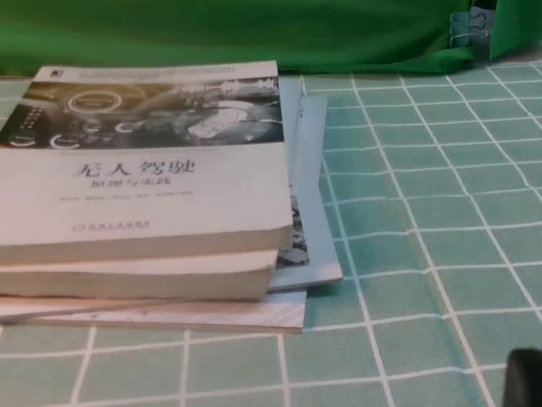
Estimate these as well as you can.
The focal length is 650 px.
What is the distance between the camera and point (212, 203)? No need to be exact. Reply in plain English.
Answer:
38 centimetres.
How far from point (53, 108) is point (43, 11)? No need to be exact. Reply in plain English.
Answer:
approx 19 centimetres
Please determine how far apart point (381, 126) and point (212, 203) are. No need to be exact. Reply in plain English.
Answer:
Estimated: 20 centimetres.
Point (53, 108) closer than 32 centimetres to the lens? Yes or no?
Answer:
No.
